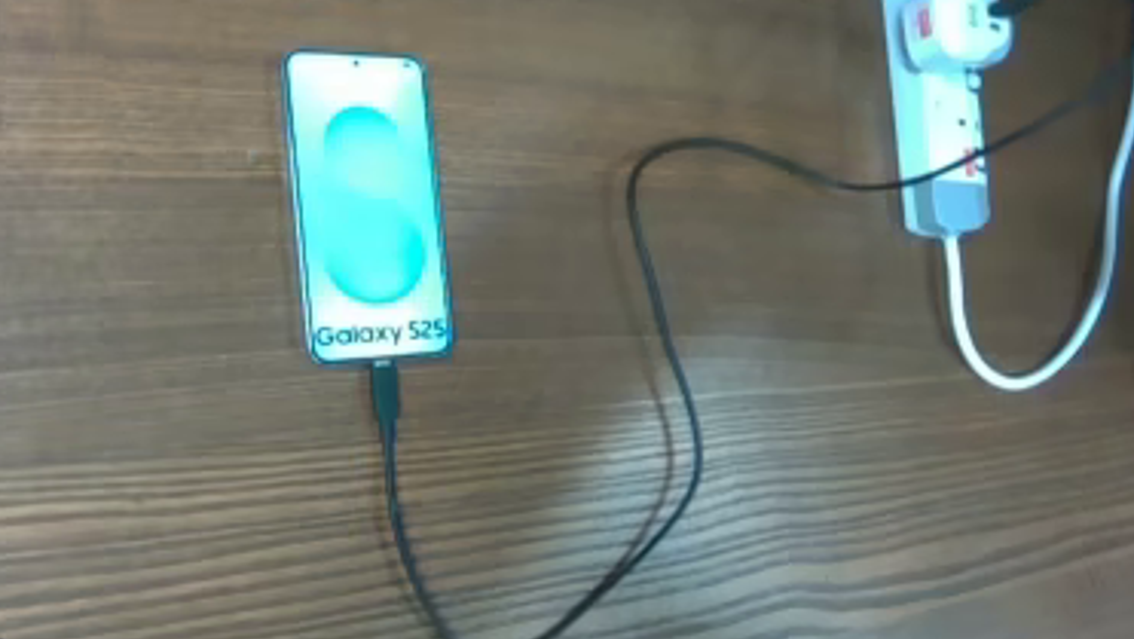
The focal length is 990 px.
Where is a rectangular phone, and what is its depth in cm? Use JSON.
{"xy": [356, 96], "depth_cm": 46.8}
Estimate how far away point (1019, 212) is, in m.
0.70
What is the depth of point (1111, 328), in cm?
73.7
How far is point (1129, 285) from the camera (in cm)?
75.4
